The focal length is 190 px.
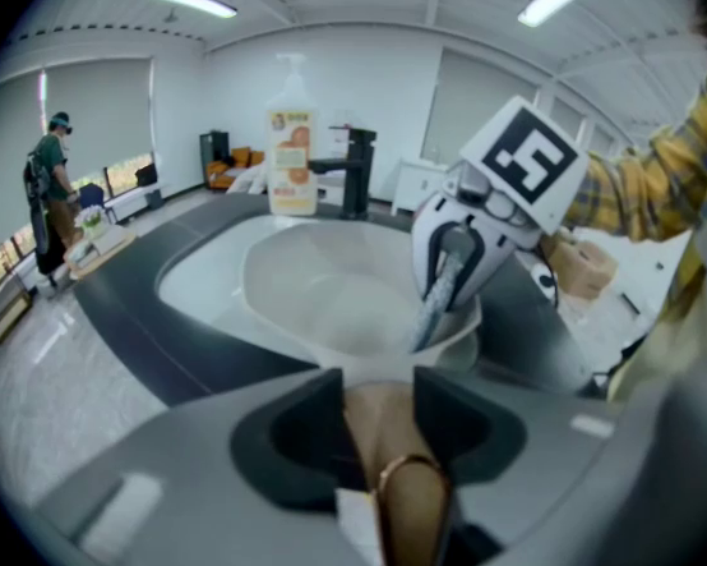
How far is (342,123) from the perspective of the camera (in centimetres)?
223.0

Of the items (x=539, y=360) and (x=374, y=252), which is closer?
(x=539, y=360)

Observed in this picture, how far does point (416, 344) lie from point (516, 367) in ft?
0.406

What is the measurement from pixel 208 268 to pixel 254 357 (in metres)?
0.192

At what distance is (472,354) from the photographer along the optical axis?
0.582ft

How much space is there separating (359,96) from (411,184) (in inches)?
58.72

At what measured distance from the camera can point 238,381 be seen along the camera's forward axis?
5.36 inches

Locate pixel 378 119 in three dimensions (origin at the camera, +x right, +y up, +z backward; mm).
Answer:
(292, 2250, -2115)

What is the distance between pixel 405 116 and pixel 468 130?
36.35 inches

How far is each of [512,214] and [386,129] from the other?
2.938m

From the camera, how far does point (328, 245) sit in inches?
13.00

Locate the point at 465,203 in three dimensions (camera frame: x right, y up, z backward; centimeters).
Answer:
(9.4, 6.8, -13.9)

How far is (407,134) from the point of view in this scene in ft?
7.094

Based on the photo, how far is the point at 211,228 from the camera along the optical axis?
33.3 cm

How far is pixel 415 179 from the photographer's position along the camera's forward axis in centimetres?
210.1

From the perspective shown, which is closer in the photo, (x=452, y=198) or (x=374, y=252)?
(x=452, y=198)

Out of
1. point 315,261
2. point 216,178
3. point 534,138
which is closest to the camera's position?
point 534,138

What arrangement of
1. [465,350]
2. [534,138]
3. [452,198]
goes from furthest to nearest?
[465,350] > [452,198] > [534,138]

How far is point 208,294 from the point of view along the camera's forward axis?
22.3 cm

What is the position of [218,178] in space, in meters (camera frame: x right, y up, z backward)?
(-2.190, 1.629, -2.530)

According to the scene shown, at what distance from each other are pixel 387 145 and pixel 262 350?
2984 mm

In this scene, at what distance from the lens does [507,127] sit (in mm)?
80

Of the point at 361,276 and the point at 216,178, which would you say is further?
the point at 216,178
